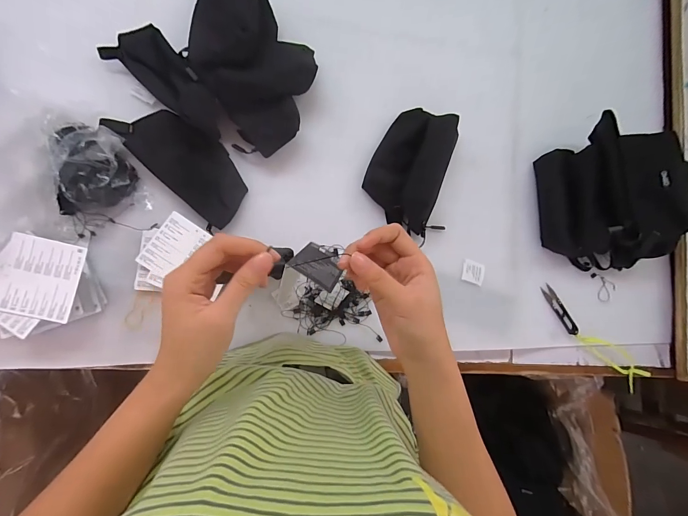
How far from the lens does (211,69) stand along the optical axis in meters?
0.466

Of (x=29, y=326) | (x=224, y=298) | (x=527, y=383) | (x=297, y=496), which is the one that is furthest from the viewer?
(x=527, y=383)

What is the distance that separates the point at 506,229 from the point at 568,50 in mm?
375

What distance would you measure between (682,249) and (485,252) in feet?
1.228

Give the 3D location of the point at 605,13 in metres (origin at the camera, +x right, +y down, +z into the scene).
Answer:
(0.492, -0.461, 0.658)

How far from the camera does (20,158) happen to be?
17.90 inches

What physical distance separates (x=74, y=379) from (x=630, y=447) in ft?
7.279

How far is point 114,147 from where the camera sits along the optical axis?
50.6 cm

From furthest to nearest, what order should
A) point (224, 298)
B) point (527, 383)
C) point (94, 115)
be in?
point (527, 383)
point (94, 115)
point (224, 298)

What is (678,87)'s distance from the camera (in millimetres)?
666

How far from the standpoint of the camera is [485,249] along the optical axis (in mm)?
620

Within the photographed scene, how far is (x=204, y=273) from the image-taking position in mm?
255

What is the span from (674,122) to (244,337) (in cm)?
88.4

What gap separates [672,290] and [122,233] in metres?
0.975

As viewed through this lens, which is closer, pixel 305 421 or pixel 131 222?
pixel 305 421

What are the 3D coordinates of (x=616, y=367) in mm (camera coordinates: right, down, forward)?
(509, 204, 652)

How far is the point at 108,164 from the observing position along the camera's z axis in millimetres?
500

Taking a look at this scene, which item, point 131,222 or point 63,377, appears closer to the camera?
point 131,222

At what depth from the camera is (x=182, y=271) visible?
244 millimetres

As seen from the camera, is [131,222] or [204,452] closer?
[204,452]

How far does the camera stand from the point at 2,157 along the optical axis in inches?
17.07

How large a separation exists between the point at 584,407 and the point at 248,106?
1.076 metres

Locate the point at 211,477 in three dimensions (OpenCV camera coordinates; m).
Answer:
(-0.076, 0.126, 0.201)
